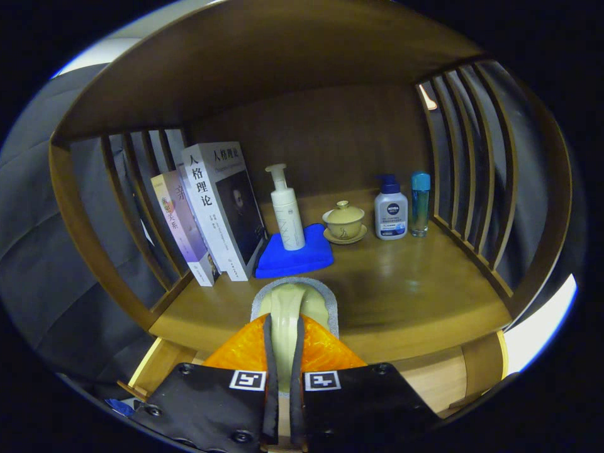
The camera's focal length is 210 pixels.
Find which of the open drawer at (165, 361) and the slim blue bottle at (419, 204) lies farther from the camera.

The slim blue bottle.

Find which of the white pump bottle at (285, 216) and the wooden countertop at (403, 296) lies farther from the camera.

The white pump bottle.

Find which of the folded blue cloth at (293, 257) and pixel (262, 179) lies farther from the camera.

Pixel (262, 179).

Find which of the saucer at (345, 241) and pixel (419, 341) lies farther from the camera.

The saucer at (345, 241).

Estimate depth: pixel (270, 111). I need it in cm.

About 36.2 centimetres.

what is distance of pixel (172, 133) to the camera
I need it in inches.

About 13.5 inches.

